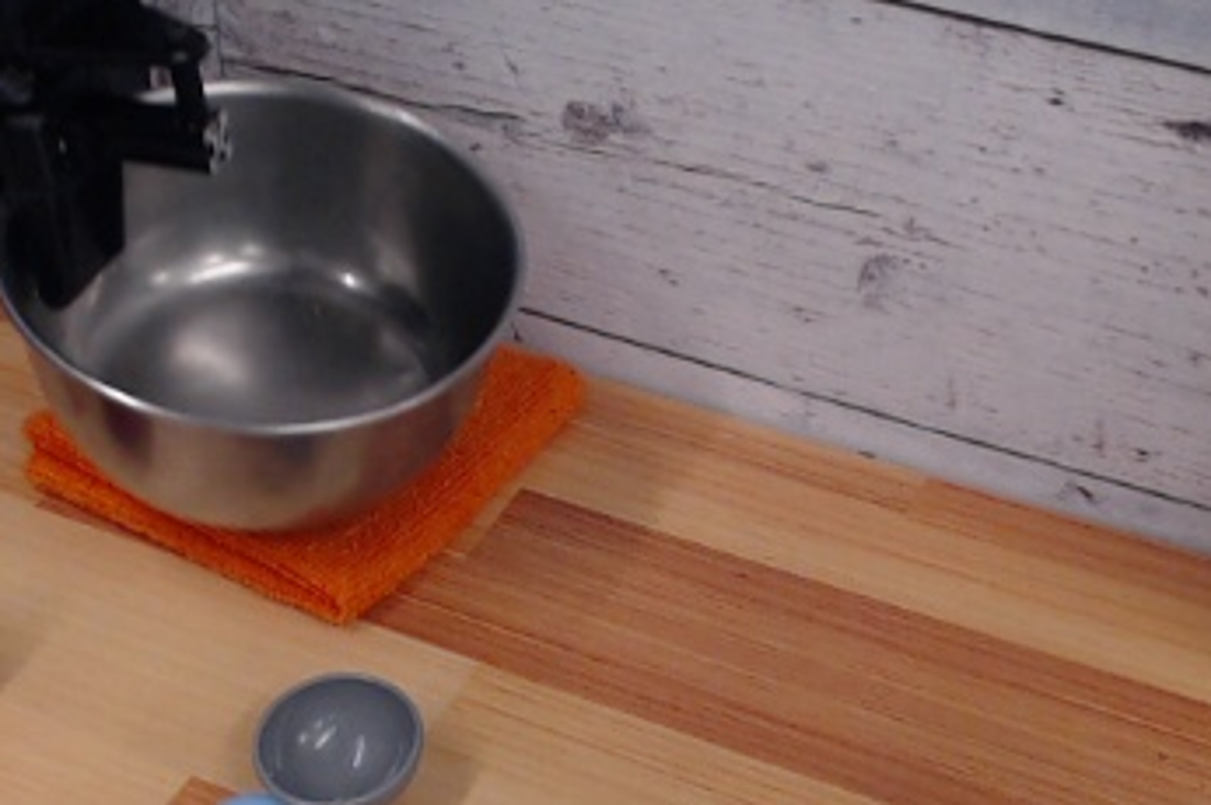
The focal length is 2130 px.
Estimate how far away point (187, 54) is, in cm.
44.6
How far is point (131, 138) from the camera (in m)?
0.467
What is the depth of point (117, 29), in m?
0.455
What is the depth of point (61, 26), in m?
0.458
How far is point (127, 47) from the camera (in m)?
0.449
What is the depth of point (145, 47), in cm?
44.9
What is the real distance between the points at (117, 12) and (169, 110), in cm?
2.3
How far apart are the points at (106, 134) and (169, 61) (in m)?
0.030
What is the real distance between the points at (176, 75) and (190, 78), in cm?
0.3
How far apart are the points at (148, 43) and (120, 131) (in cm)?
2.4
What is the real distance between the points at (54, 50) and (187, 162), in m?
0.036
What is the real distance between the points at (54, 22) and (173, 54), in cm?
3.4
